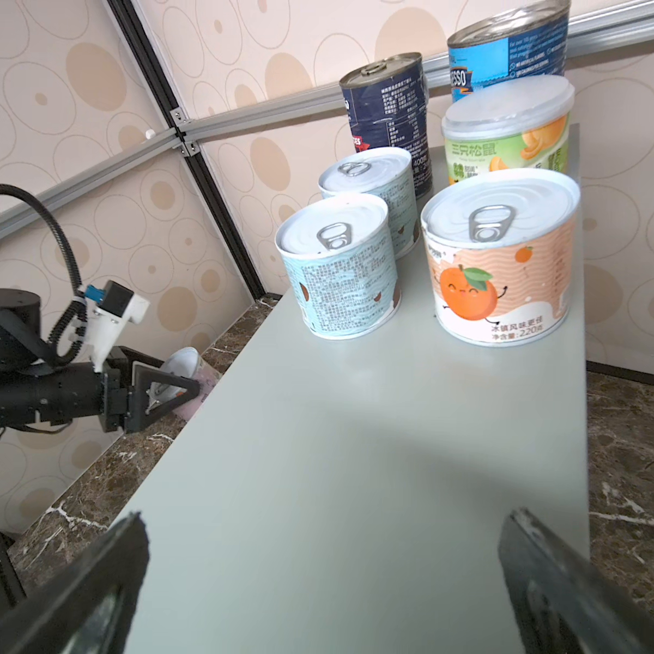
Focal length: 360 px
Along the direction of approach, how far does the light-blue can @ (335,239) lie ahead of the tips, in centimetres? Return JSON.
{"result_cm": 15.8}
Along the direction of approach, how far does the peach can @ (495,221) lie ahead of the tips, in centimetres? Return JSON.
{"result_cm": 12.1}
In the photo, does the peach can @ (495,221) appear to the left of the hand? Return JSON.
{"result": false}
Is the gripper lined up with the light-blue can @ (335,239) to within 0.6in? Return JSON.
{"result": false}
